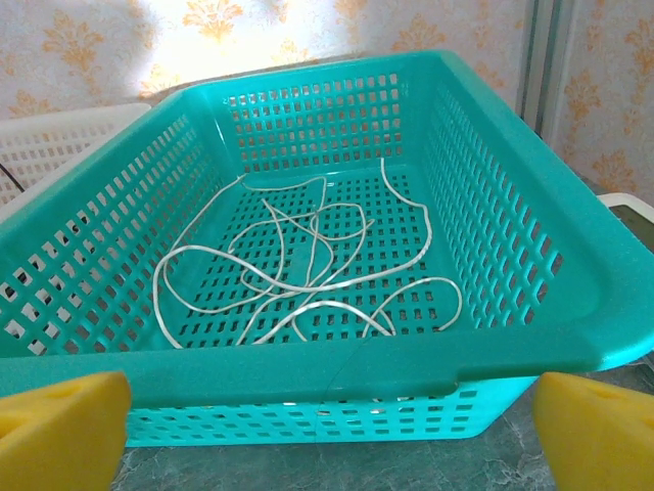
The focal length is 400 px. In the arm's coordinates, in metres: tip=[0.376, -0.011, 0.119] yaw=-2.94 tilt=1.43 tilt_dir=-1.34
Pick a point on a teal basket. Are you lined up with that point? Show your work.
Teal basket: pixel (553, 276)
Where the gripper would land, going straight down: (334, 398)
Offset right in the image ≈ 0.075 m
Offset up in the image ≈ 0.051 m
Image right, in the arm's axes = (cos(yaw), sin(yaw)) = (cos(-2.94), sin(-2.94)) = (-0.980, -0.200)
Image up, in the arm's axes = (-sin(yaw), cos(yaw)) = (0.200, -0.980)
Move = offset right · image right + offset up · image up = 0.075 · (-0.980, -0.200) + 0.051 · (0.200, -0.980) = (-0.063, -0.065) m
Target = tip + move = (0.376, -0.011) + (-0.063, -0.065) = (0.313, -0.076) m
Distance to move = √((-0.063)² + (-0.065)²) = 0.091 m
Lined up (within 0.02 m)? 0.091 ≥ 0.02, so no
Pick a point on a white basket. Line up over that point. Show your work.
White basket: pixel (37, 143)
Where the gripper would land, going straight down: (334, 398)
Offset right in the image ≈ -0.295 m
Offset up in the image ≈ 0.316 m
Image right, in the arm's axes = (cos(yaw), sin(yaw)) = (cos(-2.94), sin(-2.94)) = (-0.980, -0.200)
Image up, in the arm's axes = (-sin(yaw), cos(yaw)) = (0.200, -0.980)
Move = offset right · image right + offset up · image up = -0.295 · (-0.980, -0.200) + 0.316 · (0.200, -0.980) = (0.352, -0.251) m
Target = tip + move = (0.376, -0.011) + (0.352, -0.251) = (0.728, -0.262) m
Distance to move = √(0.352² + (-0.251)²) = 0.432 m
Lined up already (within 0.02 m)? 0.432 ≥ 0.02, so no
